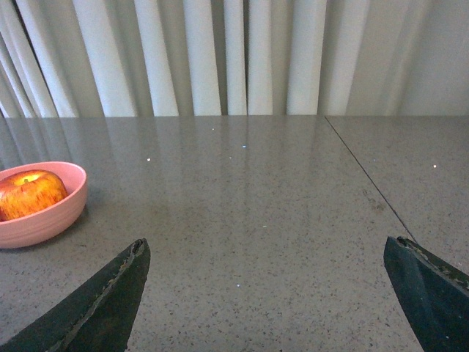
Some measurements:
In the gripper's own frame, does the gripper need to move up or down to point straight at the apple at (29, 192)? It's down in the gripper's frame.
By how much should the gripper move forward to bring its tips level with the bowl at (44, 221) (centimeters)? Looks like 15.1 centimeters.
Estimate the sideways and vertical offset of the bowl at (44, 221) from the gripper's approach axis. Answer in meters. Shift 0.197 meters to the left and 0.110 meters down.
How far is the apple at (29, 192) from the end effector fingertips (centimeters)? Roughly 31.1 centimeters.
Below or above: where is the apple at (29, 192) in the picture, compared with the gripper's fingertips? The apple at (29, 192) appears above the gripper's fingertips in the picture.
